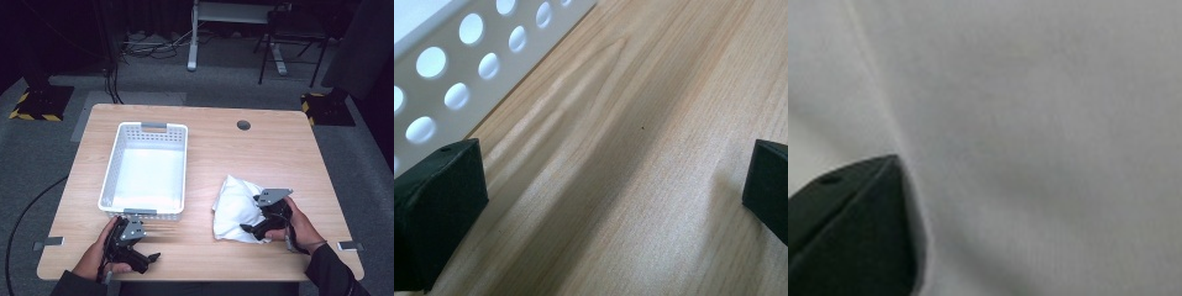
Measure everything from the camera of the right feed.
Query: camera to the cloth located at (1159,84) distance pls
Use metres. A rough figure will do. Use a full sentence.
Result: Along the camera's viewing axis, the cloth located at (1159,84) is 0.09m out.
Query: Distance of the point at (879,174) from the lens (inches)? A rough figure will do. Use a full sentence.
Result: The estimated depth of the point at (879,174) from the camera is 3in.
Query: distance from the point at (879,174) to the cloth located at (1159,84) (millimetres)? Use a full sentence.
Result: The straight-line distance between the point at (879,174) and the cloth located at (1159,84) is 43mm.
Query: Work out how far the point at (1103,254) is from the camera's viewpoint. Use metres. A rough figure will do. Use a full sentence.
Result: Measured from the camera, the point at (1103,254) is 0.08m away.
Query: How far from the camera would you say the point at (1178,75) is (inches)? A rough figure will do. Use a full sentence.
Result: From where the picture was taken, the point at (1178,75) is about 3in away.
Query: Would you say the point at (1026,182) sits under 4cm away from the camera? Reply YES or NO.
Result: NO
